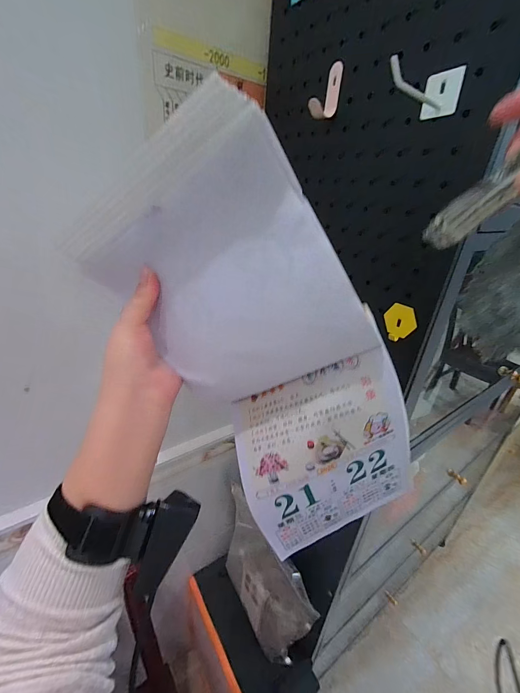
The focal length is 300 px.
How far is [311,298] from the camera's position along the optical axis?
0.742ft

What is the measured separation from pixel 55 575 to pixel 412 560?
165.5cm

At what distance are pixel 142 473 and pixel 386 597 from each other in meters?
1.46

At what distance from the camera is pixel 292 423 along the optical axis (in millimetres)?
280

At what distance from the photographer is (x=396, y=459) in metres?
0.31

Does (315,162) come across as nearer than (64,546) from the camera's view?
No

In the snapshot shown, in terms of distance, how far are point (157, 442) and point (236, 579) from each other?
2.562ft

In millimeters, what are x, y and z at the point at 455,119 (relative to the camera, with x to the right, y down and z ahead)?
(165, -192, 249)

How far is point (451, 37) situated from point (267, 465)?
39.8 cm

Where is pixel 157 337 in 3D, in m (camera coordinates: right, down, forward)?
(-0.090, -0.008, 0.259)

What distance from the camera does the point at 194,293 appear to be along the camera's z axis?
0.24 meters

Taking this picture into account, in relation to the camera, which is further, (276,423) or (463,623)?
(463,623)

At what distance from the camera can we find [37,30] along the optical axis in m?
0.34

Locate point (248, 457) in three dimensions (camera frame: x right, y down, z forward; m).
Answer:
(-0.011, 0.111, 0.295)

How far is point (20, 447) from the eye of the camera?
1.642 ft

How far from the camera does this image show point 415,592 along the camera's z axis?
4.236 feet

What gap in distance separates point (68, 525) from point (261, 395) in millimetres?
186

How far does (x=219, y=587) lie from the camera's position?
86.5cm

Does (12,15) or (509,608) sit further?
(509,608)

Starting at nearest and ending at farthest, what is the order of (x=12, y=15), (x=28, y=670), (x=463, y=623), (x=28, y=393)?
(x=28, y=670) → (x=12, y=15) → (x=28, y=393) → (x=463, y=623)

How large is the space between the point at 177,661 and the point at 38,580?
1.32 m

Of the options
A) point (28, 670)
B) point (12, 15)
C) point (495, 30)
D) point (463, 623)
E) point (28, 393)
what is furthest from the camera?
point (463, 623)

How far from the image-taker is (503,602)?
138.6 cm
